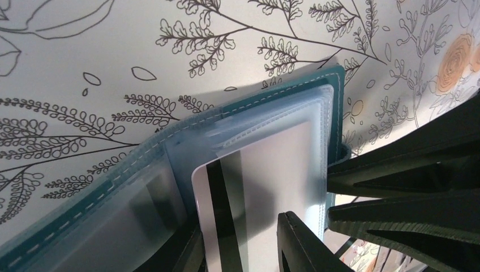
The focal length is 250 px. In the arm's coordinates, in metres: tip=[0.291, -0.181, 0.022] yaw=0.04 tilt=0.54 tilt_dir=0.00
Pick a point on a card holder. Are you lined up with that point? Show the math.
Card holder: pixel (25, 251)
Spot straight below the gripper: (245, 224)
Gap right in the picture ≈ -0.064 m
Gap up in the picture ≈ 0.016 m, ignoring height (the point only appears below the landing spot because of the viewpoint)
Picture right, in the arm's axes = (cos(yaw), sin(yaw)) = (cos(0.04), sin(0.04)) = (0.999, 0.040)
Picture up, in the arm's axes = (-sin(yaw), cos(yaw)) = (-0.040, 0.999)
Move = gap right · picture right + gap up · picture up = -0.064 · (0.999, 0.040) + 0.016 · (-0.040, 0.999) = (-0.065, 0.013) m
Target = tip + move = (0.291, -0.181) + (-0.065, 0.013) = (0.226, -0.168) m
Length of the move = √((-0.065)² + 0.013²) = 0.066 m
Lined up (within 0.02 m)? 0.066 ≥ 0.02, so no
